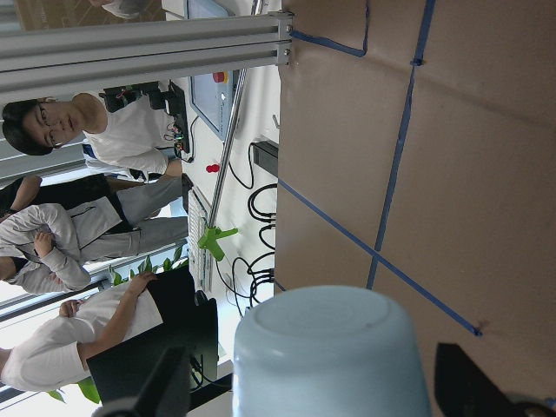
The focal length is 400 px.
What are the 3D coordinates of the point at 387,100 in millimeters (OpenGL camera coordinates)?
(121, 122, -454)

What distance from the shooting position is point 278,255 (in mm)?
793

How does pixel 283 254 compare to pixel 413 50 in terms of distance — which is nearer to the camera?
pixel 413 50

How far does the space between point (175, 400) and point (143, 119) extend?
4.919 feet

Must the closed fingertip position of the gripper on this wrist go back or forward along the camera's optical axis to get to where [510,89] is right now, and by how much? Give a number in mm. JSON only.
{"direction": "forward", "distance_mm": 181}

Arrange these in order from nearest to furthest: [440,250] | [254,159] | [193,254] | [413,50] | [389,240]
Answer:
[413,50], [440,250], [389,240], [254,159], [193,254]

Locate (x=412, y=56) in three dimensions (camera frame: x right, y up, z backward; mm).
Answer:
(135, 155, -411)

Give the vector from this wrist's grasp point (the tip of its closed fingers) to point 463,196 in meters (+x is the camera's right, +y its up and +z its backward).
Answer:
(0.174, 0.070, -0.249)

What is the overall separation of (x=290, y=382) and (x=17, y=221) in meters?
1.78

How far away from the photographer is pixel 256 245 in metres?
1.04

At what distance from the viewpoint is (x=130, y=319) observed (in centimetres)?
156.0

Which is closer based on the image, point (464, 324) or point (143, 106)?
point (464, 324)

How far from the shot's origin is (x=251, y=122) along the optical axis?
875 millimetres

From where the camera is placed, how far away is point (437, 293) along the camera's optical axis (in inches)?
18.77

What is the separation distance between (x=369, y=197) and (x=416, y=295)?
13.7 centimetres

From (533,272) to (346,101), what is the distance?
281 mm

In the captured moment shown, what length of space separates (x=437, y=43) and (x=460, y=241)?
201 millimetres

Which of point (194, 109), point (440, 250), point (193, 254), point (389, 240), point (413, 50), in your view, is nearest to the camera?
point (413, 50)

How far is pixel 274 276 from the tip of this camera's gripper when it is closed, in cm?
68.4

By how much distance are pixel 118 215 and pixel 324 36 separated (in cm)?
154.5

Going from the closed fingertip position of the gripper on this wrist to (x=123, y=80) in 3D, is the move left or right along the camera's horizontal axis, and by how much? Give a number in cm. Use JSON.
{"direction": "left", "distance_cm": 18.7}

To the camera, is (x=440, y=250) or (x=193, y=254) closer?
(x=440, y=250)

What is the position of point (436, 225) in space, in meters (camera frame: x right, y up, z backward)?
(0.174, -0.019, -0.448)

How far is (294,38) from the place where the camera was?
1.796ft

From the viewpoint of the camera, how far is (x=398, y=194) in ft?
1.58

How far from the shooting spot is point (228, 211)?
3.682 feet

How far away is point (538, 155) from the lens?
33.8 centimetres
